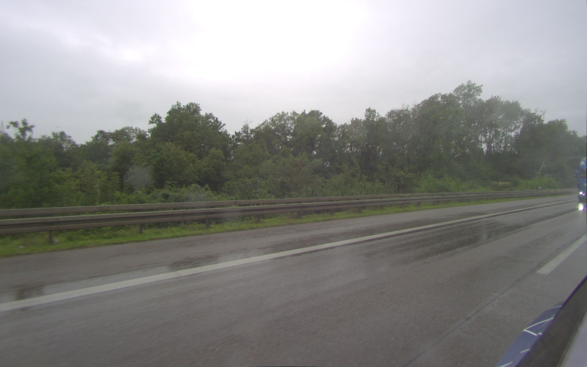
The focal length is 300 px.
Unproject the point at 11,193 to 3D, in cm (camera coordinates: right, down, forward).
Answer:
(-1178, 54, 1287)

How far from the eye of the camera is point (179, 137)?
191 feet

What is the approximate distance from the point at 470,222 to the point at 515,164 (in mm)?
82126

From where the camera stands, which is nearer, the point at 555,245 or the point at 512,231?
the point at 555,245

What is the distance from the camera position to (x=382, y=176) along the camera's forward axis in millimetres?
29800

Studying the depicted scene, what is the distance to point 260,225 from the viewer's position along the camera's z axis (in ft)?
33.8

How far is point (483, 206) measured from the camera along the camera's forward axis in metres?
19.1

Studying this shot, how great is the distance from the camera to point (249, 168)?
45593mm

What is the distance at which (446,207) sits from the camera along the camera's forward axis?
18.5 metres

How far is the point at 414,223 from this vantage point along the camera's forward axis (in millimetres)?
11240

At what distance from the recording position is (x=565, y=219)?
12787 millimetres

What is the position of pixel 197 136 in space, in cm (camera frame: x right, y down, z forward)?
(-1870, -852, 6133)

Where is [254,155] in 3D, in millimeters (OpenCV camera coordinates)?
(-5555, -3738, 48395)

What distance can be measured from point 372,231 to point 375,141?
71.6 meters

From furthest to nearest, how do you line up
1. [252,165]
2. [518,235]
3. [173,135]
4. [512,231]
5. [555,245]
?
[173,135] > [252,165] > [512,231] > [518,235] > [555,245]

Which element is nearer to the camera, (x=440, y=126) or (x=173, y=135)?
(x=440, y=126)

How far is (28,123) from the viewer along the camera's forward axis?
1349 cm

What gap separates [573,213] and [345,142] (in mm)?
56456

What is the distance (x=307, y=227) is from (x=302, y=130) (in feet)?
205

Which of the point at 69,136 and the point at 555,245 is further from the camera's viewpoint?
the point at 69,136

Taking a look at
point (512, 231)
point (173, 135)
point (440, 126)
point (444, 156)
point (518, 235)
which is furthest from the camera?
point (173, 135)

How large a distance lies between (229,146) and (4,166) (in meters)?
63.7

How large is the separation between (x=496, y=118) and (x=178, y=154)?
7571 centimetres
